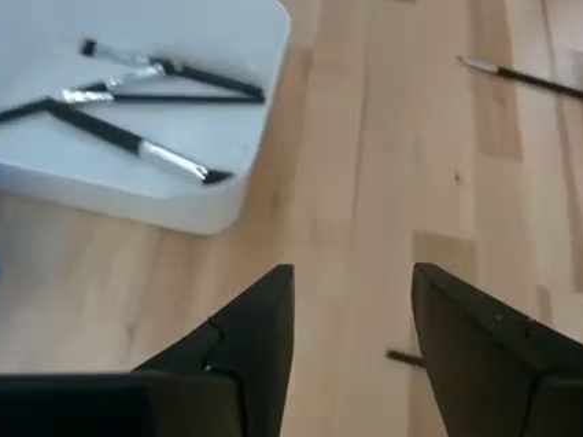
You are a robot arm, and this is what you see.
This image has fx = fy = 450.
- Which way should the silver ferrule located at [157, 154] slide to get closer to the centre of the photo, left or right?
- right
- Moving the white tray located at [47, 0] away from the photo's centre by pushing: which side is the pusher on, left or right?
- right
